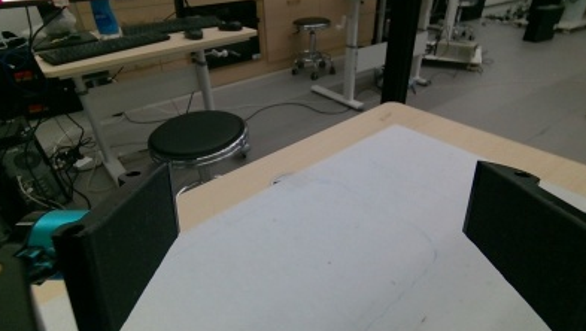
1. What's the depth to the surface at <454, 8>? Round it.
Approximately 109in.
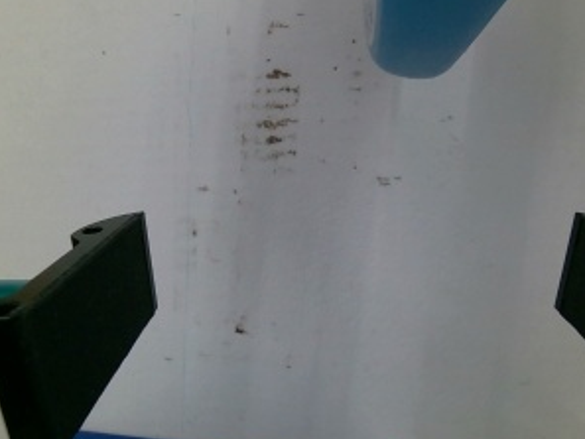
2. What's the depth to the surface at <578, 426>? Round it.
Approximately 11in.
